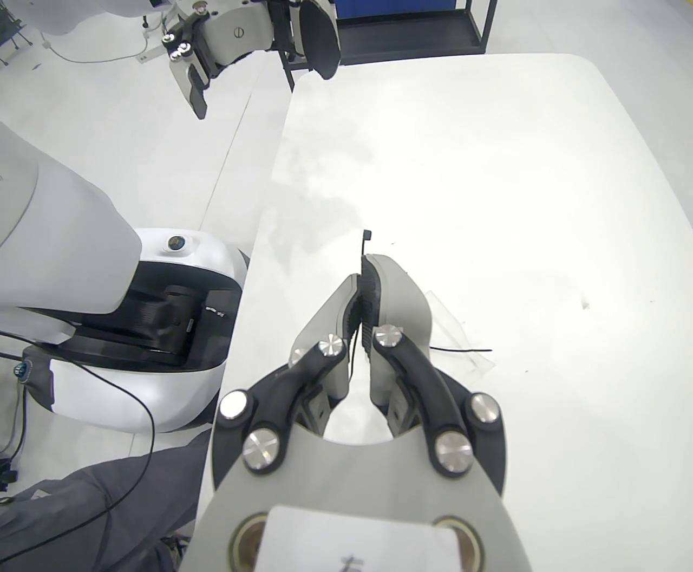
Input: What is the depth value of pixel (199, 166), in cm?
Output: 140.9 centimeters
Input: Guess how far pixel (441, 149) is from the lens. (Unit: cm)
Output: 38.2 centimeters
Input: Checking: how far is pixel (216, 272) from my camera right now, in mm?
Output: 773 millimeters
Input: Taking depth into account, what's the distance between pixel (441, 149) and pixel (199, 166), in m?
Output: 1.474 meters
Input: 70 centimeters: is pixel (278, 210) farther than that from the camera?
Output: no
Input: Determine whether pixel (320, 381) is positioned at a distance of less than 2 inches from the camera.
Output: no
